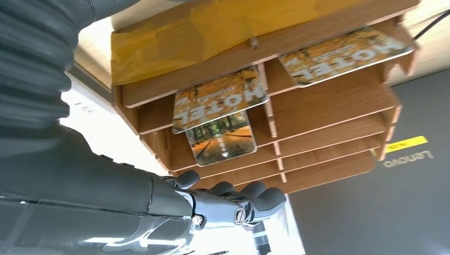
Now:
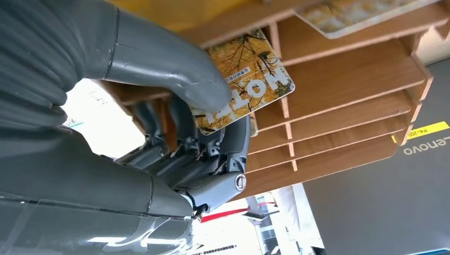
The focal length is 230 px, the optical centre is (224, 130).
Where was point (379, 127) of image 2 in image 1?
[358, 144]
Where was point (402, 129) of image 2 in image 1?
[379, 147]
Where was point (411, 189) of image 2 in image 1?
[392, 201]
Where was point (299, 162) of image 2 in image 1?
[288, 174]
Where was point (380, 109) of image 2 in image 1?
[358, 128]
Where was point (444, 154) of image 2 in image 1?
[422, 167]
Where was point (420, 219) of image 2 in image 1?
[399, 230]
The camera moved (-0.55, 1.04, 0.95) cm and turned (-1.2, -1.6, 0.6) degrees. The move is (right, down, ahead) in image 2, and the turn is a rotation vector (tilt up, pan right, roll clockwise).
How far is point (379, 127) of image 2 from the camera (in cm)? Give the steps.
Match in image 1: (358, 144)
Lens distortion: small
With the camera's turn undone = (358, 144) rotated by (1.2, 1.6, -0.6) degrees = (367, 138)
Shift in x = 367 - 379 = -12 px
Pixels from centre = 367 - 224 = 143 px
Depth = (focal length * move right - pixels from centre * move ahead) / shift = (230 * (-0.55) - 143 * 0.95) / (-12) = (-126.5 - 135.85) / (-12) = -262.35 / (-12) = 21.9 cm
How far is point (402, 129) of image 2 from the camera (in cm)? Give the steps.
Match in image 1: (379, 147)
Lens distortion: small
With the camera's turn undone = (379, 147) rotated by (1.2, 1.6, -0.6) degrees = (388, 141)
Shift in x = 388 - 402 = -14 px
Pixels from centre = 388 - 224 = 164 px
Depth = (focal length * move right - pixels from centre * move ahead) / shift = (230 * (-0.55) - 164 * 0.95) / (-14) = (-126.5 - 155.8) / (-14) = -282.3 / (-14) = 20.2 cm
